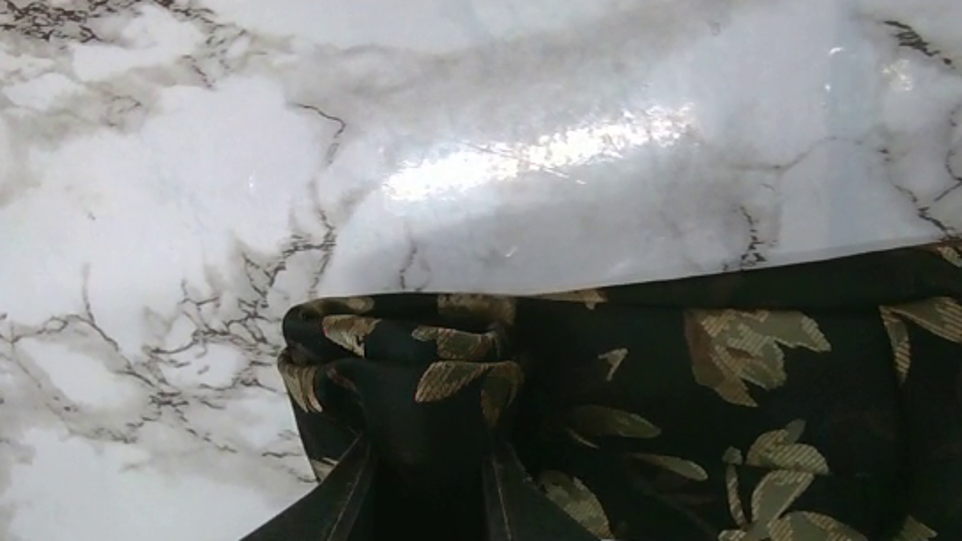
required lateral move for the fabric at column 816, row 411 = right
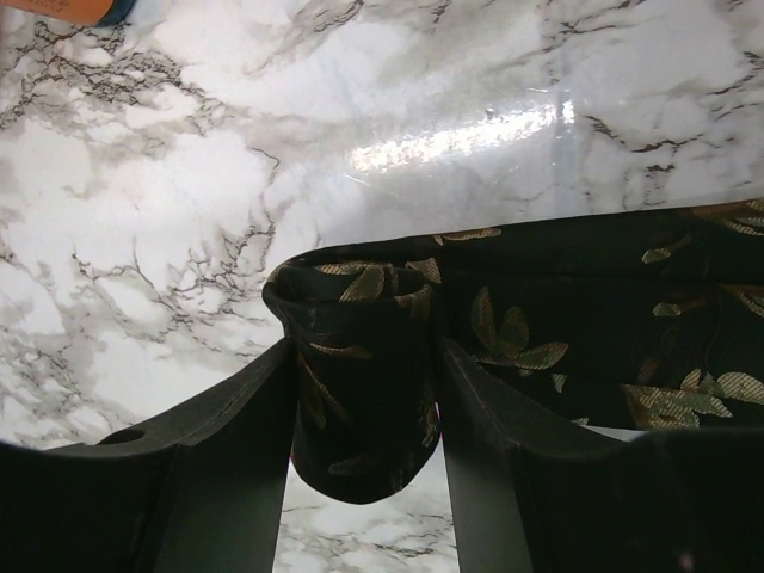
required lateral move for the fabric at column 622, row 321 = right
